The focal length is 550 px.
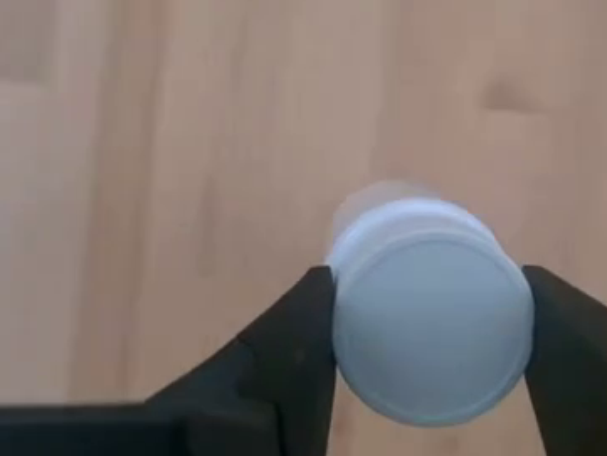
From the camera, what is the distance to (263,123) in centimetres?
23.6

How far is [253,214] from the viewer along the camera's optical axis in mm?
237

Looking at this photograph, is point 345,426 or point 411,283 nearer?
point 411,283

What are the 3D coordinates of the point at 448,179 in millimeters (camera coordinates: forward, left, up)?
(232, -63, 21)

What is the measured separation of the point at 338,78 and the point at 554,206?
11.0 cm

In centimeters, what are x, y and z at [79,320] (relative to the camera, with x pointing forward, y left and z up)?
(24.2, 9.3, -3.9)

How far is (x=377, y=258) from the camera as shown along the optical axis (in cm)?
9.2

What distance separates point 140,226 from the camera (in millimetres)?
240

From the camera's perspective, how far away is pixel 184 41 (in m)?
0.24

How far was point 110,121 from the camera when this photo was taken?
0.785ft

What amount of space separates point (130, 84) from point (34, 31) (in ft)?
0.15

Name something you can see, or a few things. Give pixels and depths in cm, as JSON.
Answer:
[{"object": "white pill bottle", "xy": [429, 323], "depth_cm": 9.2}]

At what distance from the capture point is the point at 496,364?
0.300ft

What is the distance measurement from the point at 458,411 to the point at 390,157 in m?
0.15

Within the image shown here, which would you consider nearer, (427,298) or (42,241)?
(427,298)

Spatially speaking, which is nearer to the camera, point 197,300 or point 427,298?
point 427,298

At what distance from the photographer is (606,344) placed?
6.9 centimetres

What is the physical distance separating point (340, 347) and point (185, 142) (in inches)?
6.47
